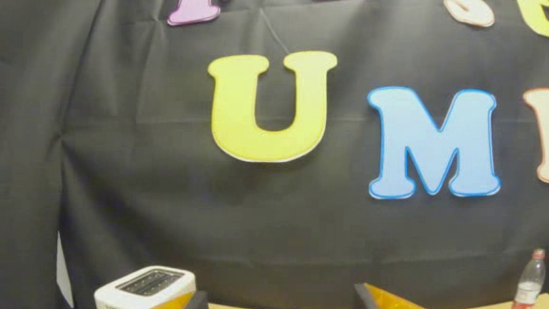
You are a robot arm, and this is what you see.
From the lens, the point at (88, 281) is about 79.4 cm away.
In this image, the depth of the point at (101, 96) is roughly 87.1 cm.
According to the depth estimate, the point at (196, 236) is 77.5 cm from the camera.
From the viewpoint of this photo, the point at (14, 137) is 63.1 cm away.
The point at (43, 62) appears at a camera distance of 73.2 cm.
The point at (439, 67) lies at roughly 75.1 cm from the camera.
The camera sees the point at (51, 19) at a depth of 74.0 cm.
